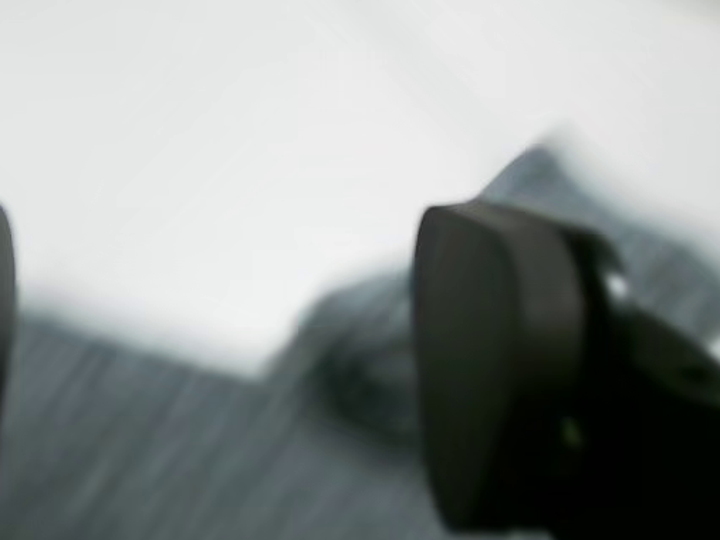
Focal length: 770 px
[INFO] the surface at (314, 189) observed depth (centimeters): 28.5
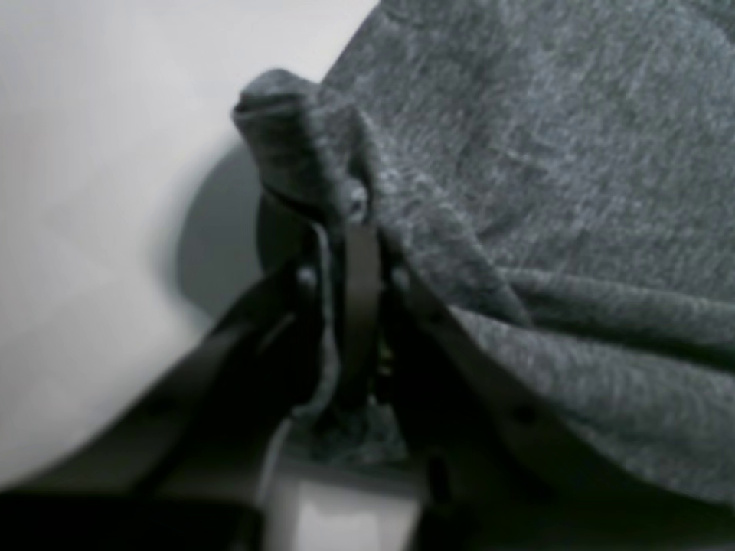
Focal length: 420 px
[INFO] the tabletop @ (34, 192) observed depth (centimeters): 12.1
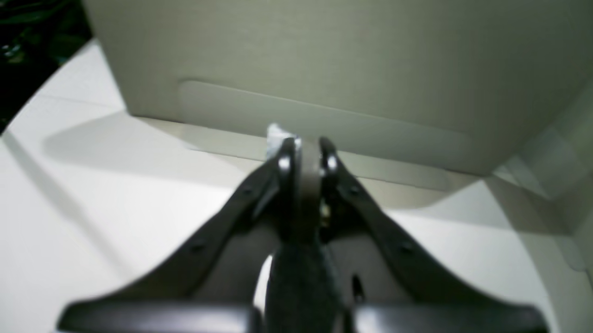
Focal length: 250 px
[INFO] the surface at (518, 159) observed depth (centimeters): 60.8
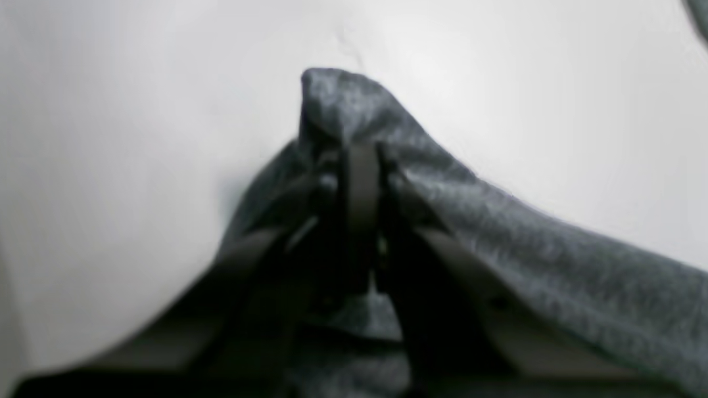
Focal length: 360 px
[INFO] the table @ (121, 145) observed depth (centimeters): 16.9
